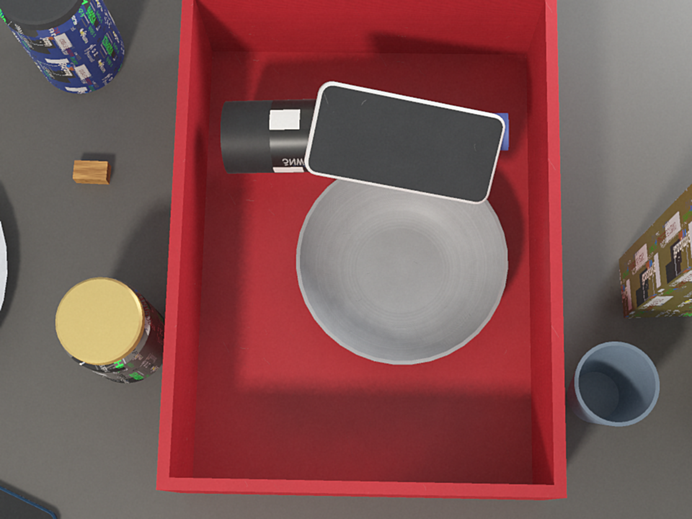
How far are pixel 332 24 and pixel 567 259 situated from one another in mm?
285

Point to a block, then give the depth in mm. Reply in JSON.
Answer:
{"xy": [91, 172], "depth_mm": 1024}

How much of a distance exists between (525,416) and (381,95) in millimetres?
295

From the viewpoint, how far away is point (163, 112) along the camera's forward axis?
3.445 ft

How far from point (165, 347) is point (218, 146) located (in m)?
0.229

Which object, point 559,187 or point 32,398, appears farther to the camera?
point 32,398

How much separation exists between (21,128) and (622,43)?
1.784ft

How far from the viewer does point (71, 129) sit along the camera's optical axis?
104.8 centimetres

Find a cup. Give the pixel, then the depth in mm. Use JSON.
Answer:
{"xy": [613, 385], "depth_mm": 986}

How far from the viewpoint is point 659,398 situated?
98.7cm

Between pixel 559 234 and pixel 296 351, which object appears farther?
pixel 296 351

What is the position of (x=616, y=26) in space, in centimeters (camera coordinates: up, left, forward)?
(21.0, -24.4, 105.9)

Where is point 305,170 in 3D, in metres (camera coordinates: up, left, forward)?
(0.073, 0.033, 0.963)

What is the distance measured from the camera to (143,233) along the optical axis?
3.368ft

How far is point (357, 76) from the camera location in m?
1.051

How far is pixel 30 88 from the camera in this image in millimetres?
1058

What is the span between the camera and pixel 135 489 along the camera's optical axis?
979mm

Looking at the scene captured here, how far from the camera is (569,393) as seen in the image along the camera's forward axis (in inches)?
37.69
